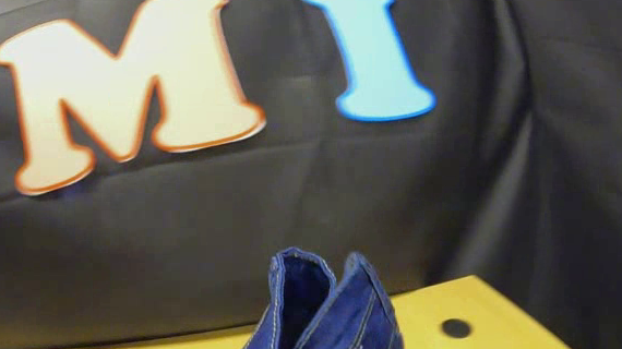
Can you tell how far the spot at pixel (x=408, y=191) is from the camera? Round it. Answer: 57 centimeters
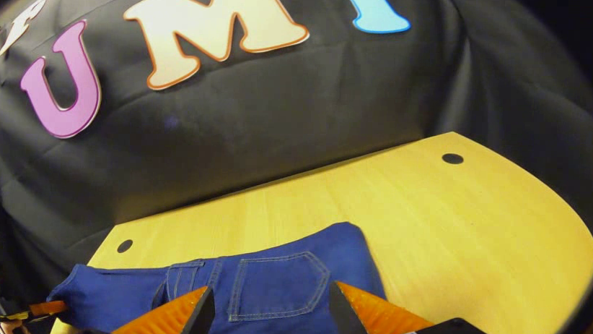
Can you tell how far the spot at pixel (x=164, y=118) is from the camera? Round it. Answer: 44 centimeters
